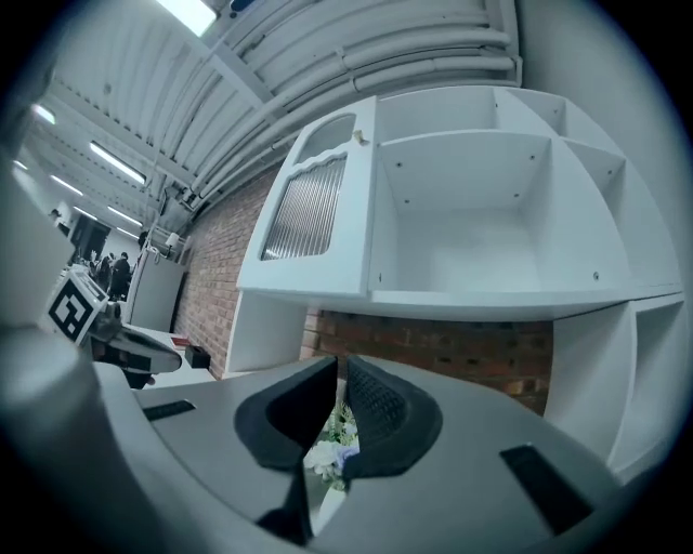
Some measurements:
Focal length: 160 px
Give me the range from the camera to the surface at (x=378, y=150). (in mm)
294 mm
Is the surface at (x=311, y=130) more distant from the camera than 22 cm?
yes
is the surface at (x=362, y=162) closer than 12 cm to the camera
no
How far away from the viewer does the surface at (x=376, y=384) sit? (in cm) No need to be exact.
7 cm
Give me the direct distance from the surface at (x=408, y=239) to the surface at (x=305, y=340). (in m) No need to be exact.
0.49 m
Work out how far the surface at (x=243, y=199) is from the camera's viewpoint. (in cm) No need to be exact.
137 cm
